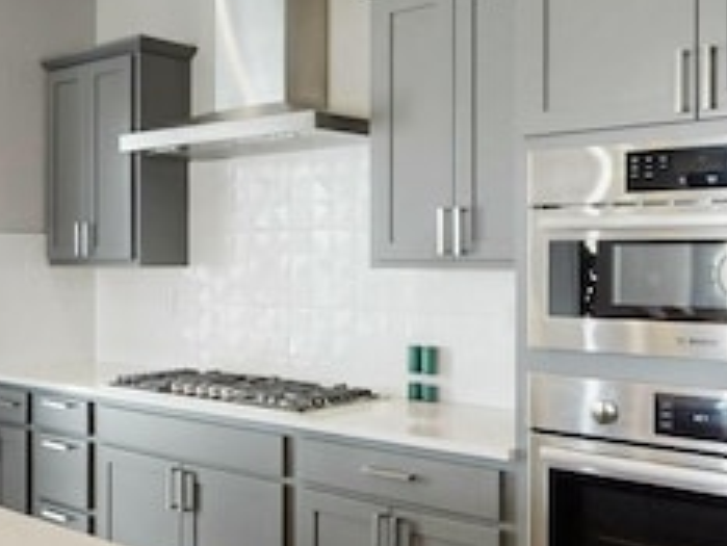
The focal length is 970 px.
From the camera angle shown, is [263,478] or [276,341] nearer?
[263,478]

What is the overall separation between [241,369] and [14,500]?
1.04 meters

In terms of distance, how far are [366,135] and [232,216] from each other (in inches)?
32.1

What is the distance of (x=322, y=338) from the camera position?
3.62 m

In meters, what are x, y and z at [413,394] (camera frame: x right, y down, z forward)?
(0.14, 0.40, 3.31)

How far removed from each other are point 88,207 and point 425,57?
158 centimetres

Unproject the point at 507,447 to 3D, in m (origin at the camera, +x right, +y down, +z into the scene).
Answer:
(0.34, 0.44, 2.61)

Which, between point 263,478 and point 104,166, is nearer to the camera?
point 263,478

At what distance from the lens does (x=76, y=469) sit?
3.45 metres

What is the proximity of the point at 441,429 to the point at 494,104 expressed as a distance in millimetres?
937

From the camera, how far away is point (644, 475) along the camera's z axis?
239 centimetres

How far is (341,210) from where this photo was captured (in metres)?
3.56

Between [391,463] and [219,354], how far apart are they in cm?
133

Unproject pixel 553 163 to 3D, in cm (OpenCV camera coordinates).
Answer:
(43, -27, 250)

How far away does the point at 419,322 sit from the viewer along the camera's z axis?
338 cm

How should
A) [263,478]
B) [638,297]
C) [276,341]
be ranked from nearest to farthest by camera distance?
[638,297], [263,478], [276,341]

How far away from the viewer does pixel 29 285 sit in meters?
4.05

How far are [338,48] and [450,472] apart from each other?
5.39 feet

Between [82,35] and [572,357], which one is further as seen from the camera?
[82,35]

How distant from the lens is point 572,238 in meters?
2.49

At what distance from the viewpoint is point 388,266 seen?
320cm

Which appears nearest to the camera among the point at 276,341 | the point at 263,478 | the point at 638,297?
the point at 638,297

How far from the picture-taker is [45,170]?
405 centimetres
